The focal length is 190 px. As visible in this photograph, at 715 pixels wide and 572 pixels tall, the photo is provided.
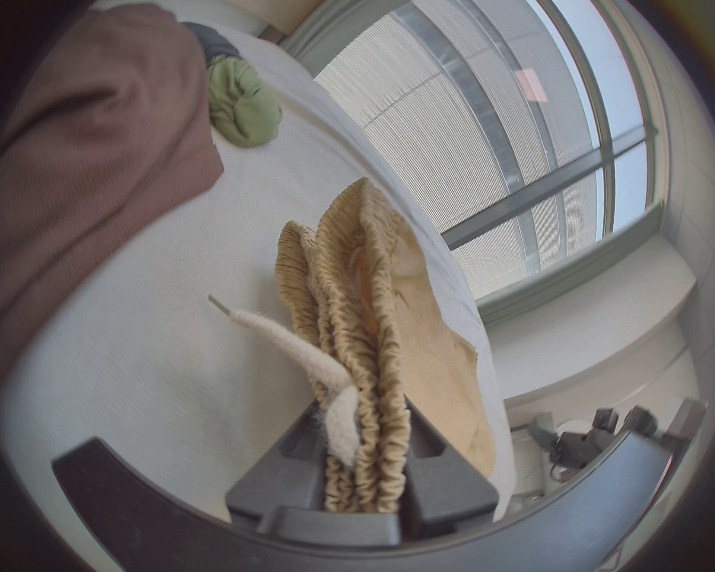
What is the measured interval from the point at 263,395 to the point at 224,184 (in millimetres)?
147

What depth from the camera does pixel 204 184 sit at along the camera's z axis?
0.100 meters

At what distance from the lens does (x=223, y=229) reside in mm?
107

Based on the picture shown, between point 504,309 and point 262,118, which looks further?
point 504,309

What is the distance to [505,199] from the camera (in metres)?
1.095

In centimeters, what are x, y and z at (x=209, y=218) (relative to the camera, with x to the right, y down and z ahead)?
(-9.4, -4.3, 10.0)

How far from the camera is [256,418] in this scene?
7.8 centimetres

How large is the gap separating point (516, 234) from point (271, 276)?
5.760 ft

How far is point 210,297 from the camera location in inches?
3.42

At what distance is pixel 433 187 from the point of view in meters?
1.154

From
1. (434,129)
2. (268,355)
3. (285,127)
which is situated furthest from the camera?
(434,129)

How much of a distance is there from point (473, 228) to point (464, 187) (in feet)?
0.974

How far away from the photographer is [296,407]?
9.7cm

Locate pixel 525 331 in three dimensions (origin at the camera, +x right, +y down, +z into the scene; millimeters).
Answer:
(1613, 432, 1462)

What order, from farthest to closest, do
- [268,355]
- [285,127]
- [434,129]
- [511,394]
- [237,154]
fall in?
[511,394] > [434,129] > [285,127] > [237,154] > [268,355]

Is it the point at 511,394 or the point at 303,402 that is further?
the point at 511,394

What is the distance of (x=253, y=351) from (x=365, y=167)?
0.445m

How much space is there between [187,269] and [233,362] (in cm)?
5.5

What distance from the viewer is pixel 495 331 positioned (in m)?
1.674

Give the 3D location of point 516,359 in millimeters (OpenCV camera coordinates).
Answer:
(1483, 675, 1410)

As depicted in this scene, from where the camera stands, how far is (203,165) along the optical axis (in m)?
0.098

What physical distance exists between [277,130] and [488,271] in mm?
1825

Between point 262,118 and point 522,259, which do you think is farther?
point 522,259
